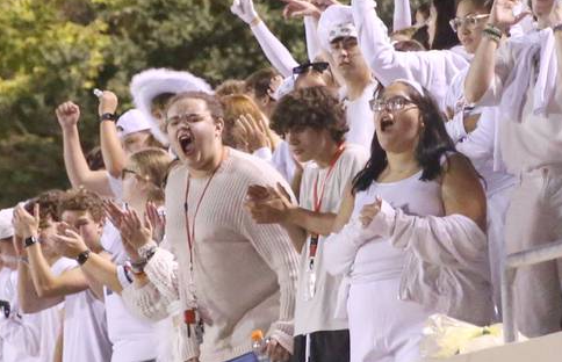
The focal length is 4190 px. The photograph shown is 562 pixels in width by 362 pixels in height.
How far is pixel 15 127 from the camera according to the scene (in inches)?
1522

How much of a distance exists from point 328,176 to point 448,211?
4.56 feet

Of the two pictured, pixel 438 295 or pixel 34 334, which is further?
pixel 34 334

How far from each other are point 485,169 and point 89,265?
7.17 feet

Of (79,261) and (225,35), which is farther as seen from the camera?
(225,35)

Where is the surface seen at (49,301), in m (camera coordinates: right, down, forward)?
(-0.99, 0.52, 17.97)

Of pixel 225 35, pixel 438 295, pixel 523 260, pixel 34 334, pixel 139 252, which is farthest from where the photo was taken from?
pixel 225 35

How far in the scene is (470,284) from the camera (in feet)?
44.5

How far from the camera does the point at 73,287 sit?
17581mm

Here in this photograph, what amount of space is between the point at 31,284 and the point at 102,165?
2650mm

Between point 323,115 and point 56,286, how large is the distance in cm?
313

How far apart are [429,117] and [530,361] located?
8.54ft

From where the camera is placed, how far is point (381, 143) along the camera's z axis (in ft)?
45.7

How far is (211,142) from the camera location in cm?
1537

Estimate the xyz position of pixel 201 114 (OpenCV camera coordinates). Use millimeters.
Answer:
(-293, -246, 15435)

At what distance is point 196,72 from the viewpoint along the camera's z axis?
116 feet

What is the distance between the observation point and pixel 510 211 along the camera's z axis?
13.9 metres

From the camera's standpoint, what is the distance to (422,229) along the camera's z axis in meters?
13.2

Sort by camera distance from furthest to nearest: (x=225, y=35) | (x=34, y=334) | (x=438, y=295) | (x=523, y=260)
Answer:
(x=225, y=35) > (x=34, y=334) > (x=438, y=295) > (x=523, y=260)

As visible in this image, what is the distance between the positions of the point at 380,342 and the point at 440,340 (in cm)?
103

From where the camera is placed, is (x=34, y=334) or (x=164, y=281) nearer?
(x=164, y=281)

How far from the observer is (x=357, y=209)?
545 inches

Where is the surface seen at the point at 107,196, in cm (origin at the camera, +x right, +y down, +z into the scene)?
(-82, 7, 1980)
